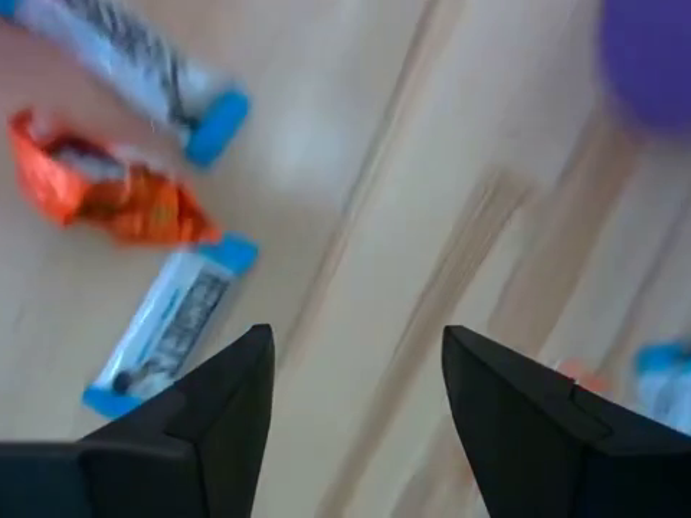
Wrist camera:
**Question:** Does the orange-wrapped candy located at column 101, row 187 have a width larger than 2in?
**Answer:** no

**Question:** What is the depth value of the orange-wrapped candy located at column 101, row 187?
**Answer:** 162mm

